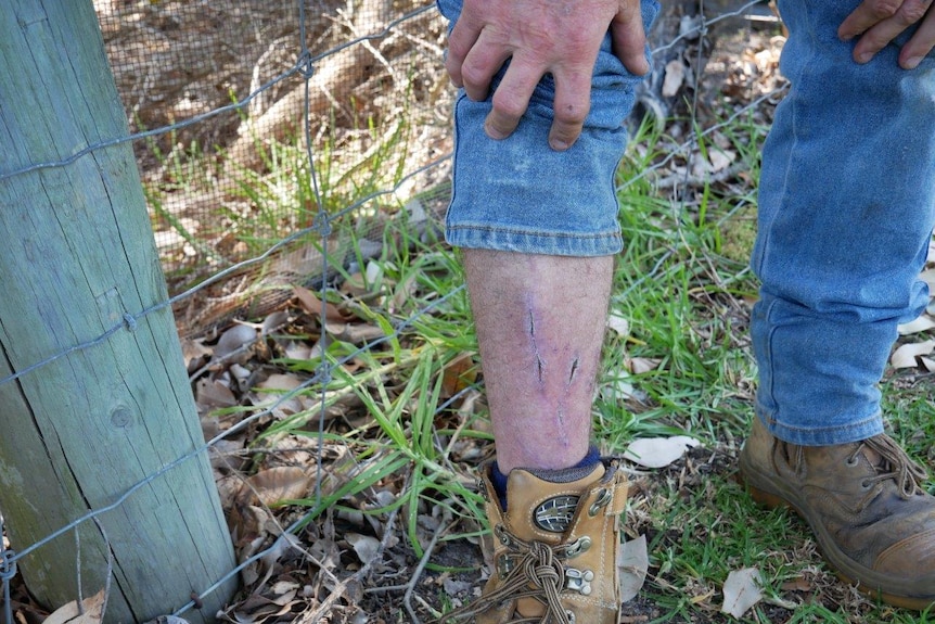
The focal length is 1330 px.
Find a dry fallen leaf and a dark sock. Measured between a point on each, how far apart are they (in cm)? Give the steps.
Dry fallen leaf: at (658, 449), depth ≈ 130.5 cm
Dark sock: at (548, 474), depth ≈ 95.7 cm
Offset in the image plane ≈ 13.1 cm
Depth offset = 130.5 - 95.7 = 34.8 cm
Total distance = √(offset in the image plane² + depth offset²) = √(13.1² + 34.8²) = 37.2 cm
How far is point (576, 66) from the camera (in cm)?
87.9
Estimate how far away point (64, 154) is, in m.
0.90
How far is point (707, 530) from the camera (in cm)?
121.4
